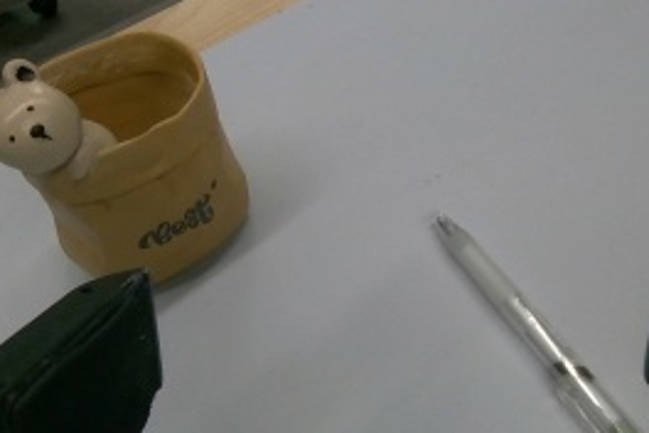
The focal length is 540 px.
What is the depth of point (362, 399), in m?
0.21
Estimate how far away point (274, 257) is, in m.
0.25
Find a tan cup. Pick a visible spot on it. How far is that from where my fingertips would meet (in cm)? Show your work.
Where the fingertips would meet: at (392, 291), depth ≈ 11.4 cm
Tan cup: at (156, 207), depth ≈ 20.3 cm
Forward = object depth - fingertip depth = 20.3 - 11.4 = 8.9 cm
Right of the fingertips ≈ -8.2 cm
Down from the fingertips ≈ -2.6 cm
Straight-line distance = √(forward² + right² + down²) = √(8.9² + (-8.2)² + (-2.6)²) = 12.4 cm
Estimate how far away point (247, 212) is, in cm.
25.3
